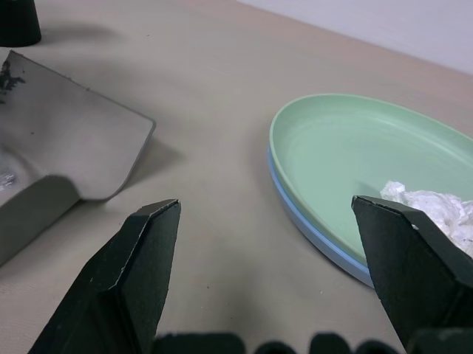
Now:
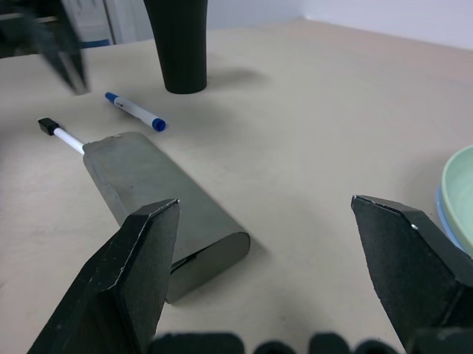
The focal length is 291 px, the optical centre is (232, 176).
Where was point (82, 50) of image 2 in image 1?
out of view
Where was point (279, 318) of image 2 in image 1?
hidden
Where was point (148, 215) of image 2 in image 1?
on the gripper
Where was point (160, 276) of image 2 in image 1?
on the gripper
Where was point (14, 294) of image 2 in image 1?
out of view
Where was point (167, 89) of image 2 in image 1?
out of view
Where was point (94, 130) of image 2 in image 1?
out of view
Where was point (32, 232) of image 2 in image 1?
out of view
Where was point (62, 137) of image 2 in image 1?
out of view
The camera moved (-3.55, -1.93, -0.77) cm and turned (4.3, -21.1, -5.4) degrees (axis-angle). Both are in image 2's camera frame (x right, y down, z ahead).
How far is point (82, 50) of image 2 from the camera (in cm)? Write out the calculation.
In image 1: out of view, so can't triangulate
Depth by eye ≈ 22.7 cm
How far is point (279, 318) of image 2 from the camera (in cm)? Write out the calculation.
In image 1: hidden, so can't triangulate
Depth by eye ≈ 15.5 cm
